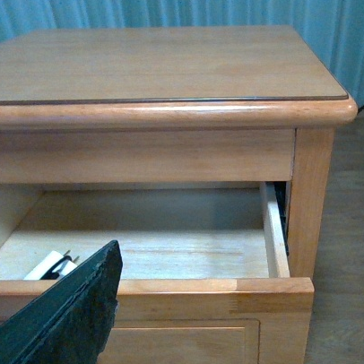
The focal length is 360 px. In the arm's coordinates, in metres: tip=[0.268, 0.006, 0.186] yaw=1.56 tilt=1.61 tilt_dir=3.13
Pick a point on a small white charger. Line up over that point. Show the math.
Small white charger: pixel (49, 265)
Spot straight below the gripper: (258, 339)
Gap right in the image ≈ -0.208 m
Gap up in the image ≈ 0.208 m
Image right, in the arm's axes = (cos(yaw), sin(yaw)) = (cos(1.56), sin(1.56)) = (0.011, 1.000)
Image up, in the arm's axes = (-sin(yaw), cos(yaw)) = (-1.000, 0.011)
Move = gap right * image right + gap up * image up = -0.208 * (0.011, 1.000) + 0.208 * (-1.000, 0.011) = (-0.210, -0.206) m
Goal = tip + move = (0.268, 0.006) + (-0.210, -0.206) = (0.058, -0.200) m
Length of the move = sqrt((-0.210)^2 + (-0.206)^2) = 0.294 m
Lined up already (within 0.02 m)? 0.294 >= 0.02, so no
